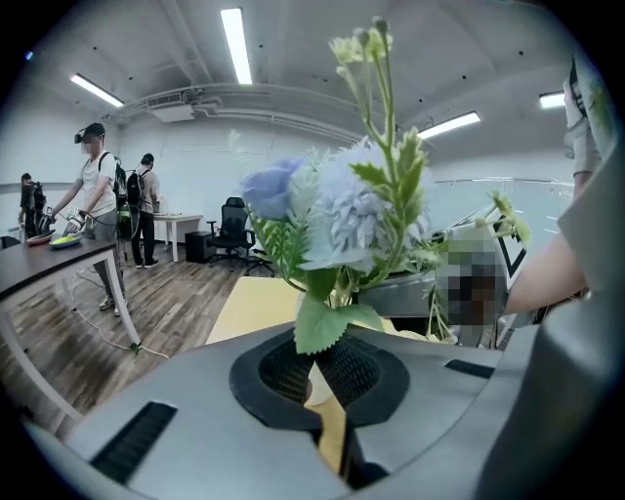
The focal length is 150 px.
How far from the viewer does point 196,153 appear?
101.80 inches

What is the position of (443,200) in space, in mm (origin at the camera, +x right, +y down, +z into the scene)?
(3374, -1212, 2984)

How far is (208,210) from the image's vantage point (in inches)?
115.59

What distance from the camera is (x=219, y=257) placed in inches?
102.65

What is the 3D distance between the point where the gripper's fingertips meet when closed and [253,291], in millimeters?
447

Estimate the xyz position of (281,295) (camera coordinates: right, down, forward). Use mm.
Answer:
(-106, 166, 497)

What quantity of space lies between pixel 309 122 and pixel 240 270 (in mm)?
3130

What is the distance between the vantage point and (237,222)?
8.495ft

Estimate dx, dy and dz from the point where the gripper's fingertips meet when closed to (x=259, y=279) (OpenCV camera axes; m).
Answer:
(-0.222, 0.076, 0.464)

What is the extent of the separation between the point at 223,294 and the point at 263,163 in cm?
285.0

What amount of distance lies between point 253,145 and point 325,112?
1.859 metres

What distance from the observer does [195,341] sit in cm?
91.3

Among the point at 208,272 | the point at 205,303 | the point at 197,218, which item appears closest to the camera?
the point at 205,303

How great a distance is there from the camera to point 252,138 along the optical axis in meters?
2.828

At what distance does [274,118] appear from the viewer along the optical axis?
7.899ft

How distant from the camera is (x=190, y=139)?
96.42 inches

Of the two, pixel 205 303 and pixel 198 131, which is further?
pixel 198 131

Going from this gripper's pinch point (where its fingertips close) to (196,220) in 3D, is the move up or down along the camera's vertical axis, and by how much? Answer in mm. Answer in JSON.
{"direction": "up", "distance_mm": 693}

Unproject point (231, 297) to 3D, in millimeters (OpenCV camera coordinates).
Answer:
(-259, 160, 432)

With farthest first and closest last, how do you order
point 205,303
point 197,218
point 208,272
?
point 197,218
point 208,272
point 205,303

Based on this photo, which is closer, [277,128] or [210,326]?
[210,326]

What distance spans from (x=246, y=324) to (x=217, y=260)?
2.712 m

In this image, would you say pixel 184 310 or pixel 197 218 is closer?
pixel 184 310

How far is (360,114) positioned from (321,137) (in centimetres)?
115.1

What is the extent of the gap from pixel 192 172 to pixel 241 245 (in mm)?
2397

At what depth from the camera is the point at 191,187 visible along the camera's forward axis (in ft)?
8.963
